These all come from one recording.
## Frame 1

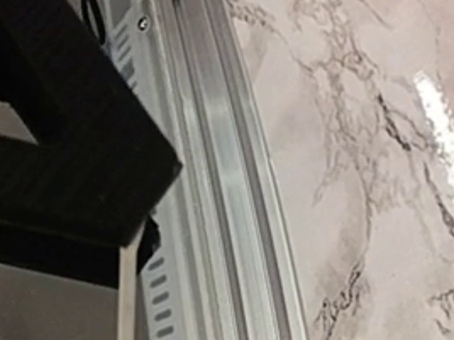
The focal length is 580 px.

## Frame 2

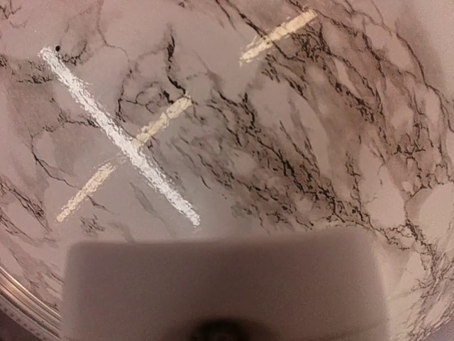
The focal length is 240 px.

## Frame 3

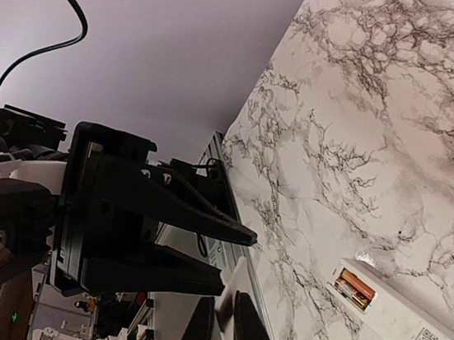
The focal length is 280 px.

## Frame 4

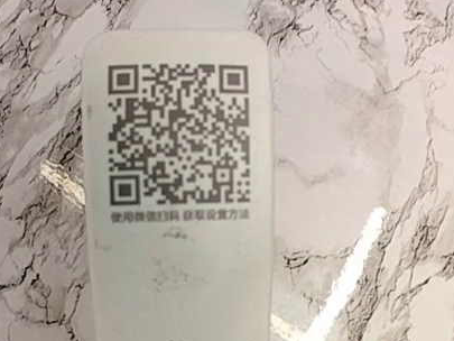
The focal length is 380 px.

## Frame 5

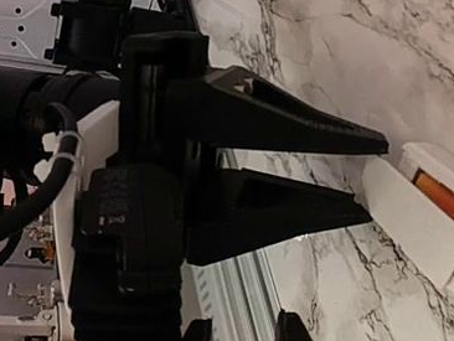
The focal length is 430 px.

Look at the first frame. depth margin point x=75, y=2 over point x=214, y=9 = 0.165 metres
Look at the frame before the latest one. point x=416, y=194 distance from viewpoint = 0.200 metres
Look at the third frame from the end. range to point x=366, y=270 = 0.234 metres
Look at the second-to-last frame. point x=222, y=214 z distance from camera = 0.067 metres
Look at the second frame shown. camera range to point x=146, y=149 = 0.111 metres
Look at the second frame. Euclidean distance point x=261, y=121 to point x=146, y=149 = 0.054 metres
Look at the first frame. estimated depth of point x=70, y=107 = 0.076 metres
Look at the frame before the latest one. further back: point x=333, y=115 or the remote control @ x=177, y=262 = point x=333, y=115
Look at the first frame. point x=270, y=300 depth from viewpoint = 0.284 metres
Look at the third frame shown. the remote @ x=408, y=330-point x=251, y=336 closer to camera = point x=251, y=336
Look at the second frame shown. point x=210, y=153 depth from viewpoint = 0.112 metres
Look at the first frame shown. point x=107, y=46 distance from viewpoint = 0.454 metres
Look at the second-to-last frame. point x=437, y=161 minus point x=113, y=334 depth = 0.143 metres
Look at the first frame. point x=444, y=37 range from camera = 0.228 metres
